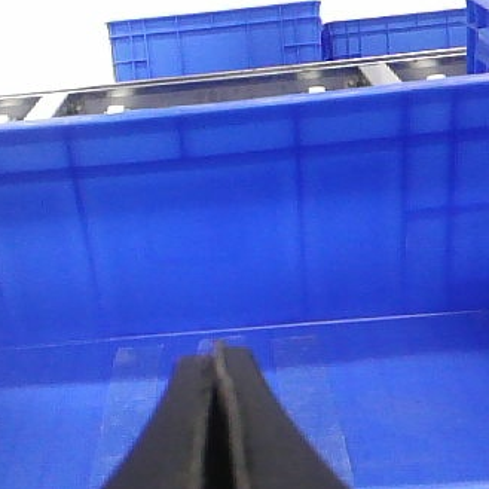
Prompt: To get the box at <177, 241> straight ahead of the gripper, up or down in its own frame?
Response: down

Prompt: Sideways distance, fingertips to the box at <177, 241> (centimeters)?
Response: left by 2.0

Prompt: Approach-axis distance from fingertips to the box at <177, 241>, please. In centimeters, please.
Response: 33.6

